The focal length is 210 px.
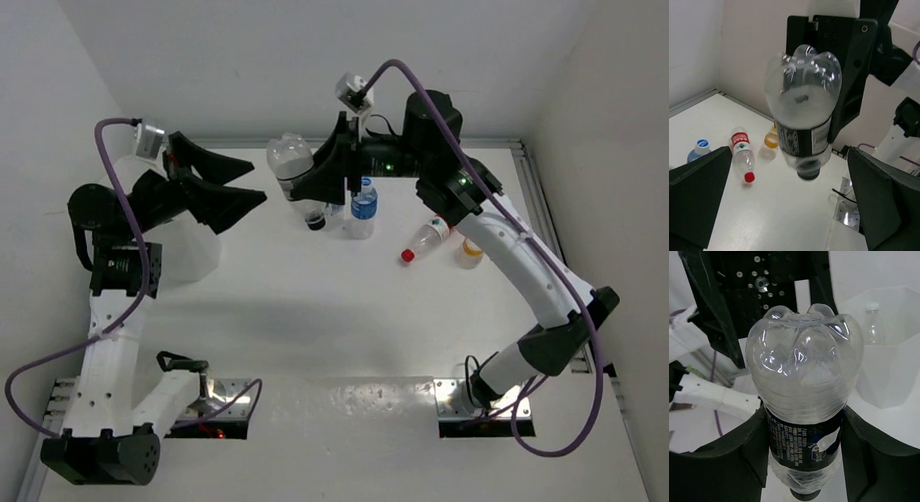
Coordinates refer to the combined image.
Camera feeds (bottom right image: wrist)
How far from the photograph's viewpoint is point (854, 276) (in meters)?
0.66

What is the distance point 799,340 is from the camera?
0.09m

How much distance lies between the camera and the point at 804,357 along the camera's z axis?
87 millimetres

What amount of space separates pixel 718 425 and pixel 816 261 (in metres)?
0.72

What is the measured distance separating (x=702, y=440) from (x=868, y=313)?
0.71m

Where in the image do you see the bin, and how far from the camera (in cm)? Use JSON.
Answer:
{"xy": [895, 371], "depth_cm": 44.1}

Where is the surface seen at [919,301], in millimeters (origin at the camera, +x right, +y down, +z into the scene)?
(286, -171, 447)

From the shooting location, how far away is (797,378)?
3.37 inches

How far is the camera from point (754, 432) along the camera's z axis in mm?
95

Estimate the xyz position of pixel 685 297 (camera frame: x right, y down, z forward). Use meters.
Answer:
(-0.355, -0.260, 0.701)

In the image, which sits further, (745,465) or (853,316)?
(853,316)

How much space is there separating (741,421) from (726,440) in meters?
0.71

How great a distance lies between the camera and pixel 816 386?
8.8 centimetres

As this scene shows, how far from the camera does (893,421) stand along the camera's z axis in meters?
0.57

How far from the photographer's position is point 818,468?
12.1cm

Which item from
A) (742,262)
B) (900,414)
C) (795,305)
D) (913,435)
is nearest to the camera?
(742,262)

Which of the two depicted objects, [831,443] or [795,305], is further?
[795,305]
